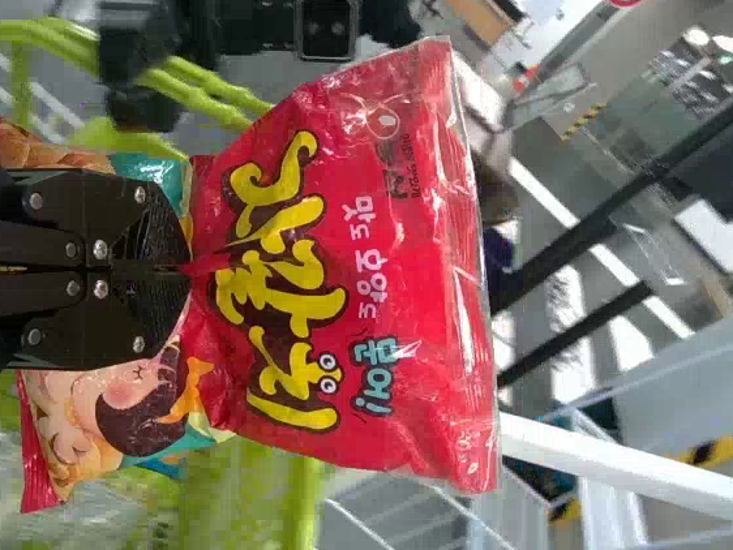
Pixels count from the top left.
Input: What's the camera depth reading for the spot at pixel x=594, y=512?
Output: Looking through the camera, the spot at pixel x=594, y=512 is about 140cm away.
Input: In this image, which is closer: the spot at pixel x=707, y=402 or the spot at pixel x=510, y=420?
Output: Measured from the camera, the closer of the spot at pixel x=707, y=402 and the spot at pixel x=510, y=420 is the spot at pixel x=510, y=420.
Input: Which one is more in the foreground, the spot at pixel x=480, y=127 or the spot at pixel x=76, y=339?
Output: In the comparison between the spot at pixel x=480, y=127 and the spot at pixel x=76, y=339, the closer to the camera is the spot at pixel x=76, y=339.
